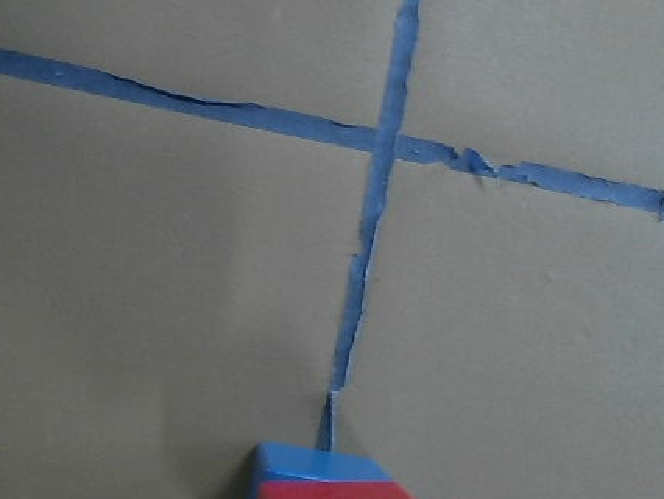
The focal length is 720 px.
Q: What's the camera's distance to the spot at (650, 468)?
A: Approximately 31.9 centimeters
Q: What's the camera's distance to the spot at (343, 205)?
A: Approximately 30.4 centimeters
Q: What's the camera's distance to the spot at (589, 208)?
A: Approximately 32.2 centimeters
